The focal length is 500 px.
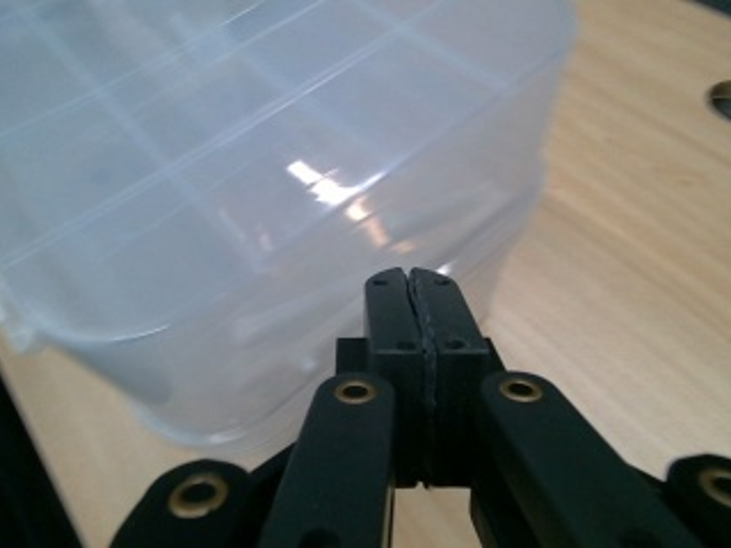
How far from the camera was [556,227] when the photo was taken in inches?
12.82

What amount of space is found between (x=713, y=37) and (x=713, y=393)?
0.315 meters

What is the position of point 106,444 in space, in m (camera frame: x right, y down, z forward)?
(-0.146, 0.096, 0.278)

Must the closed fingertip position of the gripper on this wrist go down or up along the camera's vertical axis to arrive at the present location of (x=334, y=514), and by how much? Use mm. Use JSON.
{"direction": "down", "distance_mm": 17}

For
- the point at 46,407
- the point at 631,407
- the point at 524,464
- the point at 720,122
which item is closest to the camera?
the point at 524,464

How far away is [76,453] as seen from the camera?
0.906ft

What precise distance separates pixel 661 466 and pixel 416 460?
22.9 centimetres

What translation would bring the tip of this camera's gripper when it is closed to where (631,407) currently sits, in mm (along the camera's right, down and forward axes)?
(134, 65, 153)

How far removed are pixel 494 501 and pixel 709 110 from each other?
0.412 meters

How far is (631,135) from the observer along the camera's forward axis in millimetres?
361

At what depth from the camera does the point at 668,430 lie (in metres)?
0.258

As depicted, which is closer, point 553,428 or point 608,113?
point 553,428

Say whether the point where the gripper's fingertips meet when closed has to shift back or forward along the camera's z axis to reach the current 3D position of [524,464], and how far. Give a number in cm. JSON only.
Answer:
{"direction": "back", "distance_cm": 5.6}

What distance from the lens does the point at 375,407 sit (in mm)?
67

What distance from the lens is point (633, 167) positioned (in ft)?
1.136

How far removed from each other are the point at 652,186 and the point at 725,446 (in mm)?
171

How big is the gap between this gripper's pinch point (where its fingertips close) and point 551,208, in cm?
25.5

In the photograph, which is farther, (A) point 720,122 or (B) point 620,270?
(A) point 720,122

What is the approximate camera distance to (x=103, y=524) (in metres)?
0.257

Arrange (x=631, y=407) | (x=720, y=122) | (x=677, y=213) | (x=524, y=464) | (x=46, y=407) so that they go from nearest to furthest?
(x=524, y=464)
(x=631, y=407)
(x=46, y=407)
(x=677, y=213)
(x=720, y=122)

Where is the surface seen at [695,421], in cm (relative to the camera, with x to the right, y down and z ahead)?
(17.3, 7.7, 25.9)

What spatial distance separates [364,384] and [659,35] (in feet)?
1.562

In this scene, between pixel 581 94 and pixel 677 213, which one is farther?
pixel 581 94

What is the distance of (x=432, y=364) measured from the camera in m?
0.079

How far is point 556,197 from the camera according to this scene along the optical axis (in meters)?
0.338

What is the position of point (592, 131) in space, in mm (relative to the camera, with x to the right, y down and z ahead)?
(168, -106, 366)

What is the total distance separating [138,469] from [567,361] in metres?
0.245
